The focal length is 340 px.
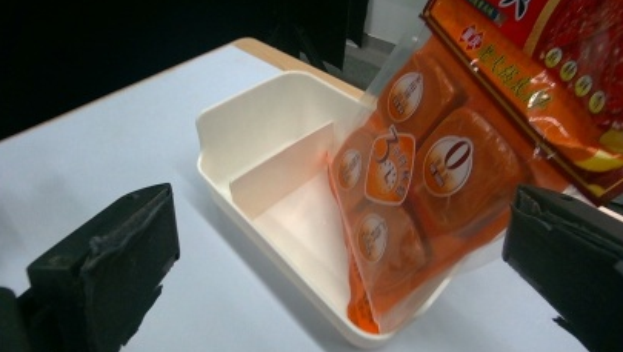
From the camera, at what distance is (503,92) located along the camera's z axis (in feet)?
0.572

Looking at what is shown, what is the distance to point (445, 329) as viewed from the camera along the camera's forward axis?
259 mm

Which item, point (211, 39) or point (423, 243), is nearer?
point (423, 243)

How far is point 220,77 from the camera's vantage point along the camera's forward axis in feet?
1.659

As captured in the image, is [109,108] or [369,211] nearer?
[369,211]

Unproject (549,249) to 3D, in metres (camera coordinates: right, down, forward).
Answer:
(0.051, 0.016, 0.071)

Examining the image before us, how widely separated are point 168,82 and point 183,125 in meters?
0.112

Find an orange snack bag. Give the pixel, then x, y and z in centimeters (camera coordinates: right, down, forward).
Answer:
(434,165), at (7.5, -0.7, 20.3)

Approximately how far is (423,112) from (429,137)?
0.77 inches

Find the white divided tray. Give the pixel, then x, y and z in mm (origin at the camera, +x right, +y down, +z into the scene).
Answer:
[249, 119], at (-62, -57, 334)

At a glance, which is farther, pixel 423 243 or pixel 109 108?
pixel 109 108

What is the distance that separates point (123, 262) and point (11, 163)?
0.452m

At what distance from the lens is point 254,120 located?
34.0 centimetres

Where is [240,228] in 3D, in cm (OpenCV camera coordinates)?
(-6.5, 4.8, 30.6)

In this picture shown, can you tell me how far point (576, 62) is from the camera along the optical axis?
0.488 ft

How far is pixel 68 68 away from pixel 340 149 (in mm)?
1039

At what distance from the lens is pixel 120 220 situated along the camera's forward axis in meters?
0.067

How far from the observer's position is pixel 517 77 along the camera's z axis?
0.173 metres

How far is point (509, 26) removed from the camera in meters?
0.182
